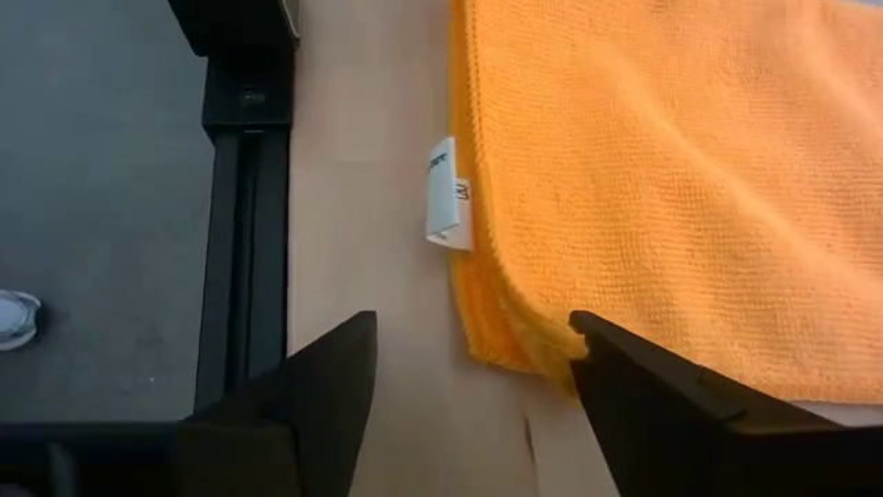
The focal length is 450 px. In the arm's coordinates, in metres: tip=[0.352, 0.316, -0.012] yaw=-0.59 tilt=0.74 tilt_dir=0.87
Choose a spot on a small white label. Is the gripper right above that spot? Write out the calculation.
Small white label: at (449, 192)
Going straight down, the gripper lands at: (482, 326)
Offset right in the image ≈ -0.009 m
Offset up in the image ≈ 0.031 m
Image right, in the arm's axes = (cos(yaw), sin(yaw)) = (cos(-0.59), sin(-0.59)) = (0.831, -0.556)
Image up, in the arm's axes = (-sin(yaw), cos(yaw)) = (0.556, 0.831)
Move = offset right * image right + offset up * image up = -0.009 * (0.831, -0.556) + 0.031 * (0.556, 0.831) = (0.010, 0.031) m
New position = tip + move = (0.352, 0.316) + (0.010, 0.031) = (0.362, 0.347) m
Length of the move = sqrt(0.010^2 + 0.031^2) = 0.033 m
Lined up (within 0.02 m)? 0.033 >= 0.02, so no
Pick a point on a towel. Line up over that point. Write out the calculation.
Towel: at (667, 122)
Going straight down, the gripper lands at: (482, 326)
Offset right in the image ≈ 0.064 m
Offset up in the image ≈ 0.068 m
Image right, in the arm's axes = (cos(yaw), sin(yaw)) = (cos(-0.59), sin(-0.59)) = (0.831, -0.556)
Image up, in the arm's axes = (-sin(yaw), cos(yaw)) = (0.556, 0.831)
Move = offset right * image right + offset up * image up = 0.064 * (0.831, -0.556) + 0.068 * (0.556, 0.831) = (0.091, 0.021) m
New position = tip + move = (0.352, 0.316) + (0.091, 0.021) = (0.443, 0.337) m
Length of the move = sqrt(0.091^2 + 0.021^2) = 0.093 m
Lined up before the move (within 0.02 m)? 0.093 >= 0.02, so no
